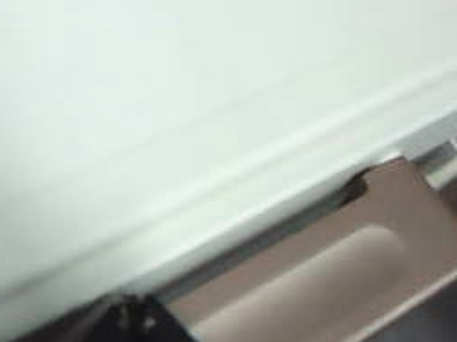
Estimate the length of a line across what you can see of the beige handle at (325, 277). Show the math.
Actual span ≈ 2.2 cm
Opposite edges: (295, 232), (365, 337)
Span in pixels = sqrt((365 - 295)^2 + (337 - 232)^2) = 126 px
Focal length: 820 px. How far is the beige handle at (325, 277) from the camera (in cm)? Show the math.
Distance from the camera = focal length * actual span / span in pixels = 820 * 2.2 / 126 = 14.3 cm
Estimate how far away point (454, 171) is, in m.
0.305
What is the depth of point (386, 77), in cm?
16.7
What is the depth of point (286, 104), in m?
0.157
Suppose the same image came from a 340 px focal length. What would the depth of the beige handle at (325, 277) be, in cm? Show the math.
Distance from the camera = focal length * actual span / span in pixels = 340 * 2.2 / 126 = 5.9 cm
